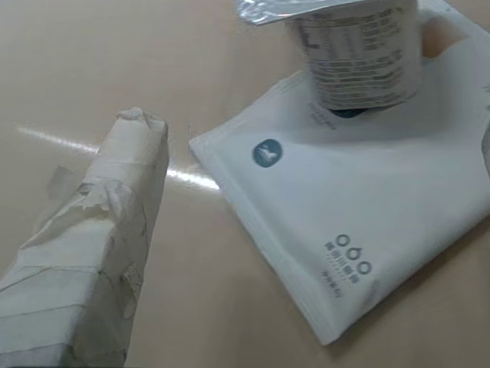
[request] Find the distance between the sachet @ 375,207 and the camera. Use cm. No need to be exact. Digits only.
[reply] 18
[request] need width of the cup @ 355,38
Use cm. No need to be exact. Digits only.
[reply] 4
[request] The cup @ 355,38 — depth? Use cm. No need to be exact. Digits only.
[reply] 16
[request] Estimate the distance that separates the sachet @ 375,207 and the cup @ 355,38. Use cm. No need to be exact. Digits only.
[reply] 6
